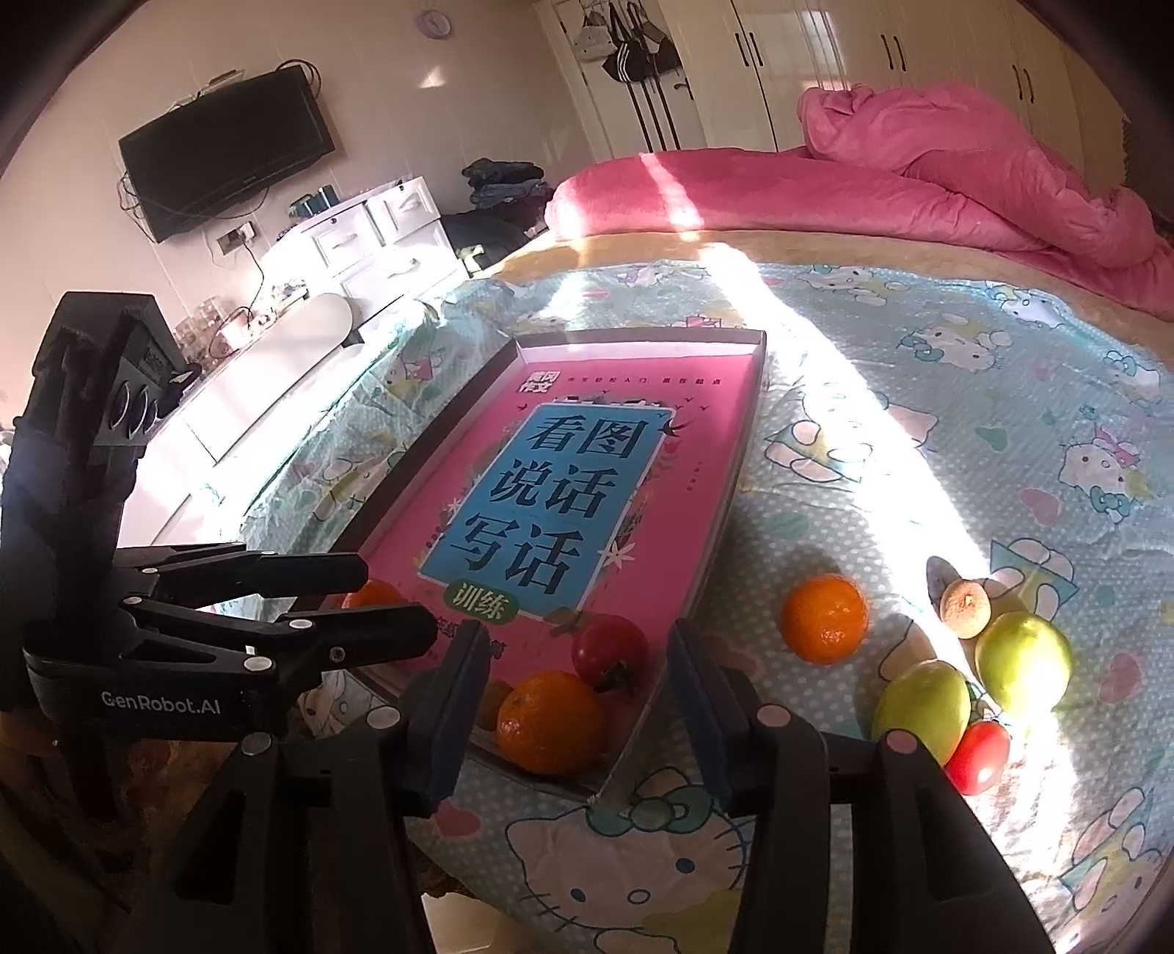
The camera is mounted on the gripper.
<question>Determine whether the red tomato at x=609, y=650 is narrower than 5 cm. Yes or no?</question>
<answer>yes</answer>
